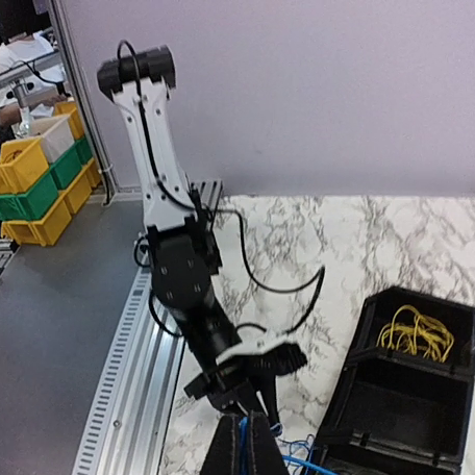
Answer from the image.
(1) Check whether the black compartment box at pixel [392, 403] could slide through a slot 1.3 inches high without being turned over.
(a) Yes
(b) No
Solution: b
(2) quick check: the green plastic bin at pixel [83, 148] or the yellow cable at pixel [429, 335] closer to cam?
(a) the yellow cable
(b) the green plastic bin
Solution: a
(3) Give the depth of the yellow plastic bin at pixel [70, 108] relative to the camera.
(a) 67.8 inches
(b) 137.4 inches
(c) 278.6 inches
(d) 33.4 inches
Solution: d
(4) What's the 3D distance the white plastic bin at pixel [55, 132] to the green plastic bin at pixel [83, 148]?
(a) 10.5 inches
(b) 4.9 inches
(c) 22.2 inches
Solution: b
